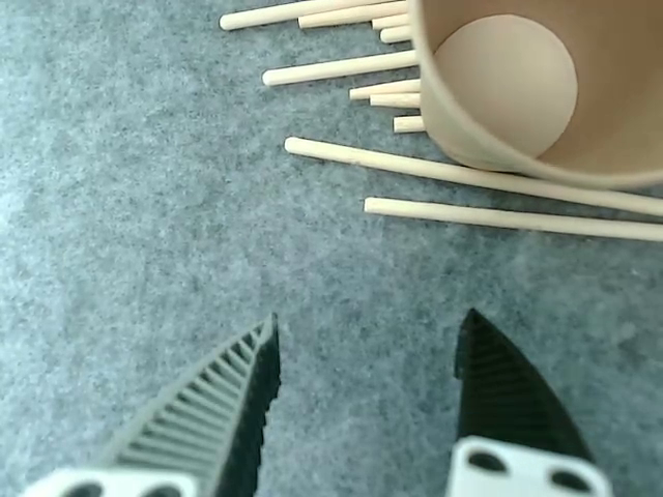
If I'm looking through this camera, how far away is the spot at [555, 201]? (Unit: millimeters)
Maybe 164 mm.
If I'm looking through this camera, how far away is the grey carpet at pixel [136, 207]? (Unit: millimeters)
Maybe 177 mm.
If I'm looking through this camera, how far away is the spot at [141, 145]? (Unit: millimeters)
Maybe 184 mm.
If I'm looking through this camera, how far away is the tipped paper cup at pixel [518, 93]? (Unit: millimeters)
Maybe 162 mm.
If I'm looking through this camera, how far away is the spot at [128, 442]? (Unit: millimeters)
Maybe 84 mm.
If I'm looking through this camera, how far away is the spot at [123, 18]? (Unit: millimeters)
Maybe 200 mm.
